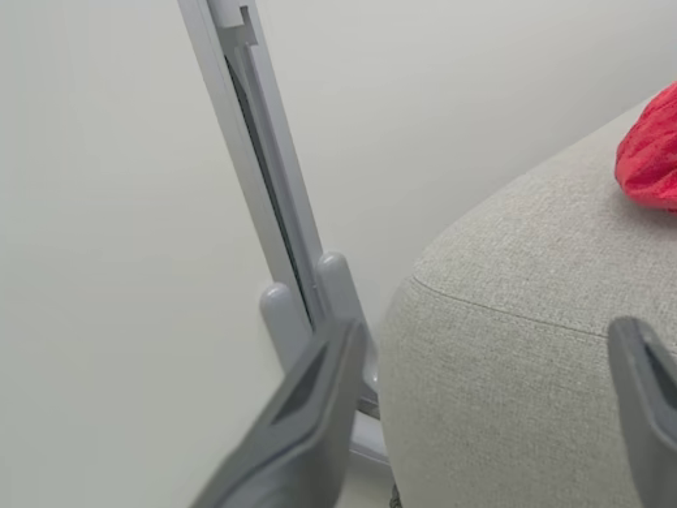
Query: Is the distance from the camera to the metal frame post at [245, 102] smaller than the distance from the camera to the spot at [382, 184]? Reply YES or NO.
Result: YES
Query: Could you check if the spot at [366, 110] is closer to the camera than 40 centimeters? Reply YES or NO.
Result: NO
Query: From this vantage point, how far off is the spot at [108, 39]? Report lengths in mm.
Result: ~562 millimeters
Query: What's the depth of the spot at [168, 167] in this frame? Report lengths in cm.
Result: ~60.6 centimeters
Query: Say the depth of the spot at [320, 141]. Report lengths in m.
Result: ~0.707 meters
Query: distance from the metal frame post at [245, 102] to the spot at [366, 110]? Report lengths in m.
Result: ~0.147 meters
